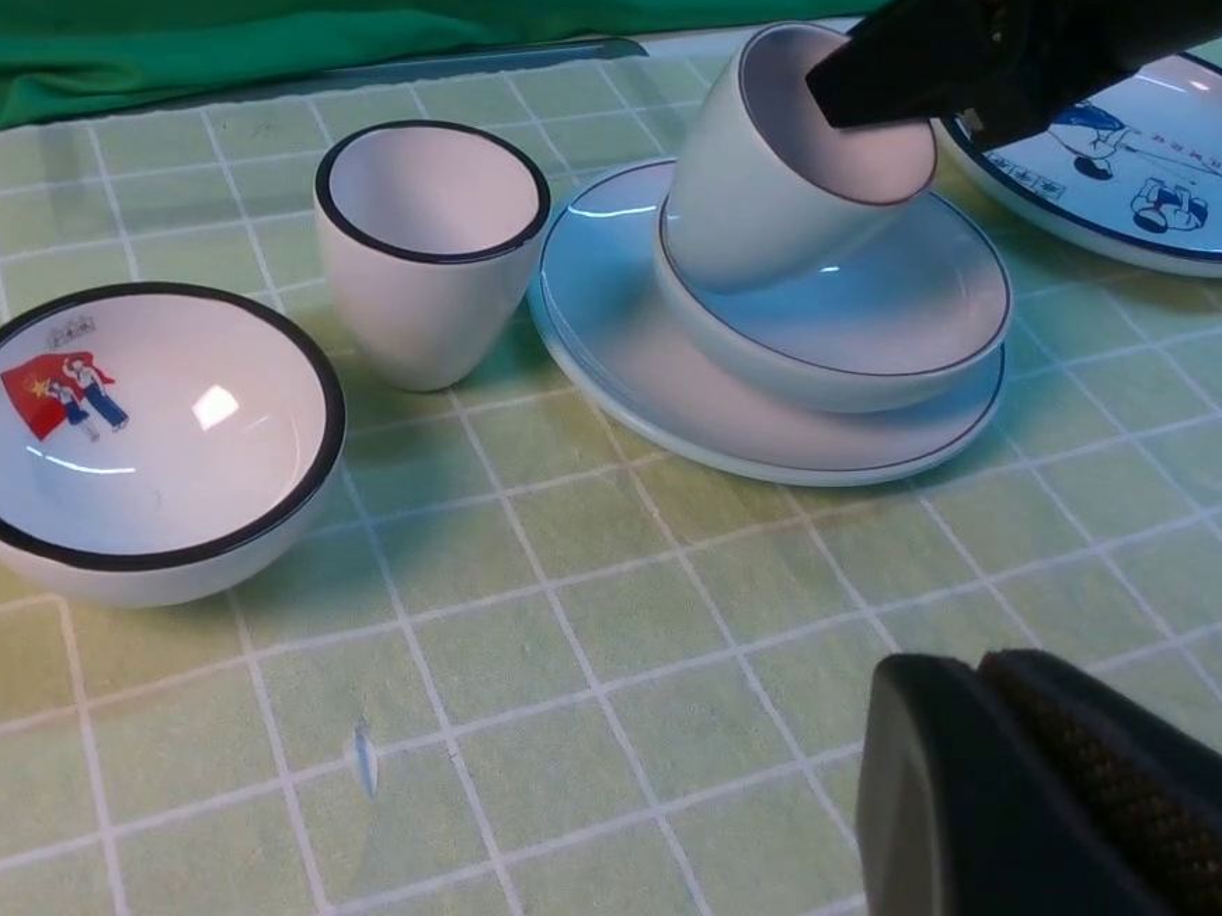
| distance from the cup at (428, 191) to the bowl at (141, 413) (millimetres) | 123 |
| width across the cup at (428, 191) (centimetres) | 7 |
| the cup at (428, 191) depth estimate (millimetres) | 438 |
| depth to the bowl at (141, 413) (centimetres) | 41 |
